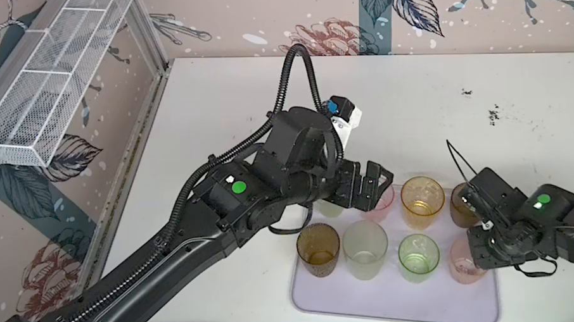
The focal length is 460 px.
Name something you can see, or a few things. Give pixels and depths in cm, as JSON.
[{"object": "pale pink textured glass", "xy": [464, 269], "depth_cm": 86.5}, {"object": "pale green short glass", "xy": [327, 209], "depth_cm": 93.9}, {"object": "olive amber textured glass", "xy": [318, 247], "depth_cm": 85.4}, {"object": "tall pale green glass", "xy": [364, 241], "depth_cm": 81.6}, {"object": "small bright green glass", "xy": [419, 254], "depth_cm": 87.4}, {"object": "yellow faceted glass", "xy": [420, 200], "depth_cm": 94.1}]
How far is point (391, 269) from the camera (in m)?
0.874
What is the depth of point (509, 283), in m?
0.853
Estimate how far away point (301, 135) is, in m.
0.526
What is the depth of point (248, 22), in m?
1.172
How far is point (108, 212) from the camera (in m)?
1.002
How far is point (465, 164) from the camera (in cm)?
77.1
